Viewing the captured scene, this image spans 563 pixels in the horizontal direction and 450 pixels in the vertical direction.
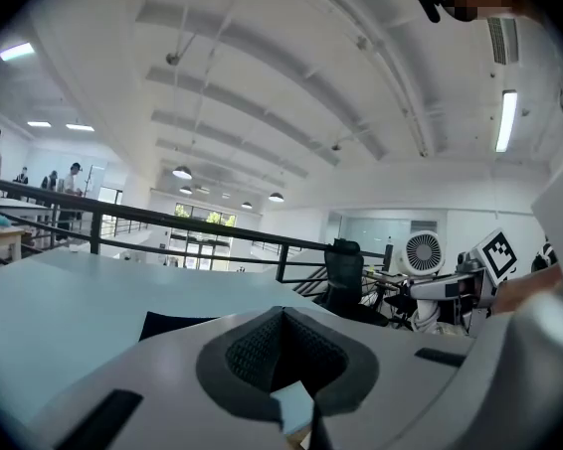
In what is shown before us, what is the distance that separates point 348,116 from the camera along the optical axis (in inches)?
108.48

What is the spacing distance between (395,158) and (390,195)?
108.9cm

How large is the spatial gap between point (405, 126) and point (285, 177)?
480.4 centimetres

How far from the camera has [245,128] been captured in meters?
3.996

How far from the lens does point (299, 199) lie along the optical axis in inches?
250.89

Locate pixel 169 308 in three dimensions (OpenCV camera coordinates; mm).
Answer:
(-330, 243, 344)

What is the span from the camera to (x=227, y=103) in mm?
2873

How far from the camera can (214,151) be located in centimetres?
515.5

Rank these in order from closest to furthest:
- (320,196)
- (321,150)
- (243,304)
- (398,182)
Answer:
(243,304) → (398,182) → (321,150) → (320,196)

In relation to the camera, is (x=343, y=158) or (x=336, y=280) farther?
(x=343, y=158)

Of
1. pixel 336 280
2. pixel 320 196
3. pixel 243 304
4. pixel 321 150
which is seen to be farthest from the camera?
pixel 320 196

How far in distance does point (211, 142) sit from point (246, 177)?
2521 mm

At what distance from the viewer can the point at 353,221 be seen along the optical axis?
20.090 feet

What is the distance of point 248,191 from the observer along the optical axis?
7.505 meters

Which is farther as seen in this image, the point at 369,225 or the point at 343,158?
the point at 369,225

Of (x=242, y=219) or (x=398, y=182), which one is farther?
(x=242, y=219)

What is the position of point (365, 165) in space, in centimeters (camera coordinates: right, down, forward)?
(274.3, -197.9, 440.9)

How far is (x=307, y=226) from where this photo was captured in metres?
5.834

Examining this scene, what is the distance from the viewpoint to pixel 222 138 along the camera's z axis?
4.318 m

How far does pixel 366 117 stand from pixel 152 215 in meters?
3.990

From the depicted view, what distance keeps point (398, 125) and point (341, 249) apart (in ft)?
10.521

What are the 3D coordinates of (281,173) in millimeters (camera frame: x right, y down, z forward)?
(-19, -2150, 6074)

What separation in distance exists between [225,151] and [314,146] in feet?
10.516
